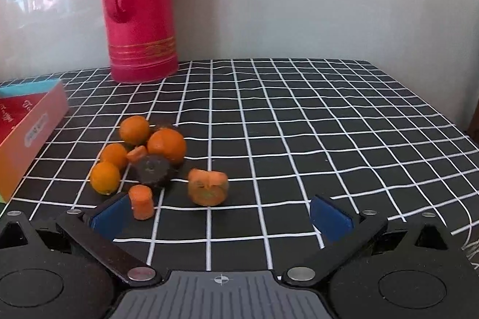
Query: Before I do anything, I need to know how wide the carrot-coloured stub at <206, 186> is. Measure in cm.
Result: 3 centimetres
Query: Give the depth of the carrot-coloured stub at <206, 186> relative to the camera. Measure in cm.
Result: 23 centimetres
